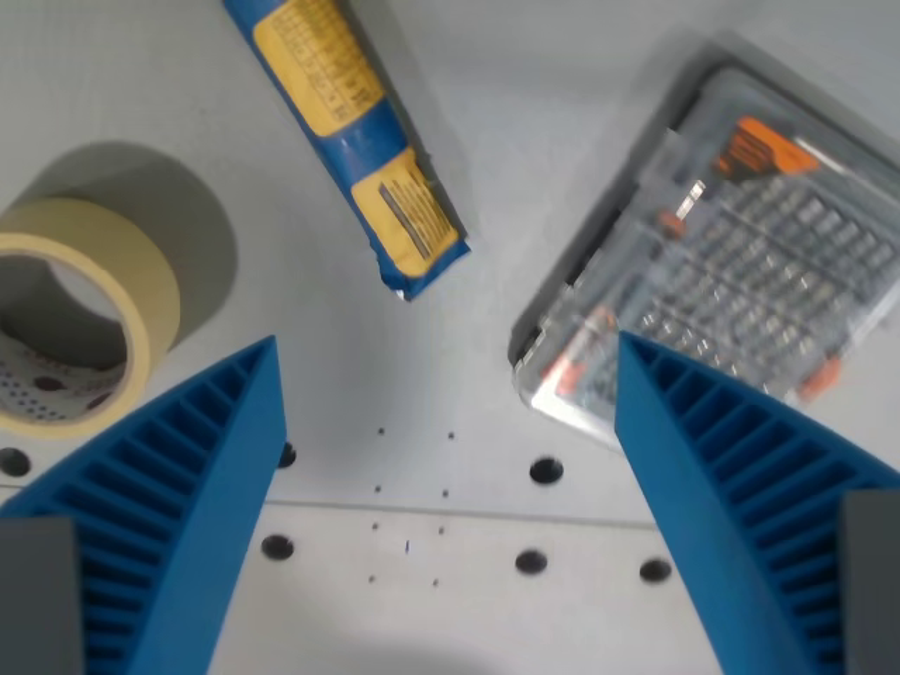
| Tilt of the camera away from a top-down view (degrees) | 25 |
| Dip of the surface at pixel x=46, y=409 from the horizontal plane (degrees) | 88 |
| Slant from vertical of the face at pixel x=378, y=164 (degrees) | 86 |
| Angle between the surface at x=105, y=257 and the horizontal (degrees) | 89 |
